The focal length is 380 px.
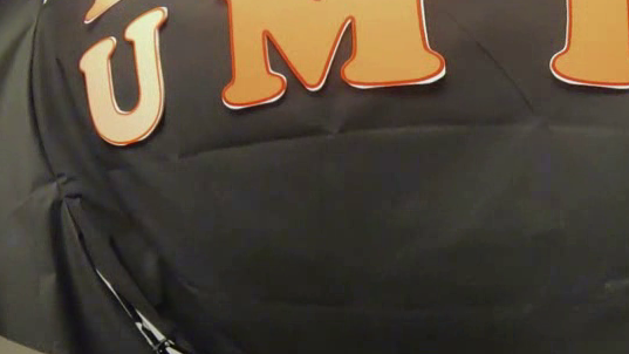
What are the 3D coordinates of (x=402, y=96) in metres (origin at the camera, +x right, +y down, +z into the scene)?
(0.136, -0.158, 0.614)

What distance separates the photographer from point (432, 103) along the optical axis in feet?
1.976

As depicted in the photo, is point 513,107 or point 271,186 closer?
point 513,107

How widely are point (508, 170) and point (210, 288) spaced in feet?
2.483

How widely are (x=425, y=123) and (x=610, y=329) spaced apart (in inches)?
24.77

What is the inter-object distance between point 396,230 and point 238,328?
0.563 metres

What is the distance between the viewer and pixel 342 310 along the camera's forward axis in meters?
0.771

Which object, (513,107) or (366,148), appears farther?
(366,148)

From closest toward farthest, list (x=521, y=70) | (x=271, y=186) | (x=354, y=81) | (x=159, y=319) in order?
(x=521, y=70) < (x=354, y=81) < (x=271, y=186) < (x=159, y=319)

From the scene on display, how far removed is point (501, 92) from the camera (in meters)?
0.558

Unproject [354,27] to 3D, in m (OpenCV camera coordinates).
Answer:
(0.042, -0.296, 0.601)

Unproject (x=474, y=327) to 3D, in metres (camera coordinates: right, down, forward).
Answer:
(0.320, 0.352, 0.662)

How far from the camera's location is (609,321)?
1.776ft

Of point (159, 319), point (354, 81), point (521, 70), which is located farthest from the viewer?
point (159, 319)

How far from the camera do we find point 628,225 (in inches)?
20.04

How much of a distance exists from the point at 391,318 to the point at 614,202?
0.530 m

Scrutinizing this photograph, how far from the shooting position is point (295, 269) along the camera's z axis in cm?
77.7

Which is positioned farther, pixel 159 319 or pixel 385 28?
pixel 159 319

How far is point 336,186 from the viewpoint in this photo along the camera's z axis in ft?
2.275

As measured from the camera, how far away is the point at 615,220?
0.518 metres

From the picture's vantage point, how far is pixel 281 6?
62.0cm

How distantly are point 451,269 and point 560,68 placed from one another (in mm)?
471

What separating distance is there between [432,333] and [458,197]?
1.151ft
